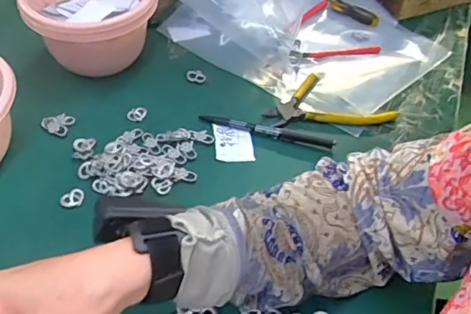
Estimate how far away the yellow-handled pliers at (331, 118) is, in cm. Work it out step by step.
Opposite edges: (264, 114), (398, 115)
Actual size across the view ~ 15.9 cm
Size in pixels = sqrt((398 - 264)**2 + (115 - 114)**2) = 134 px
Focal length ~ 480 px
Depth = focal length * actual size / size in pixels = 480 * 15.9 / 134 = 57.0 cm
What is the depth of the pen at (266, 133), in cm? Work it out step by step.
Opposite edges: (198, 119), (335, 144)
Actual size across the view ~ 15.4 cm
Size in pixels = sqrt((335 - 198)**2 + (144 - 119)**2) = 139 px
Depth = focal length * actual size / size in pixels = 480 * 15.4 / 139 = 53.2 cm
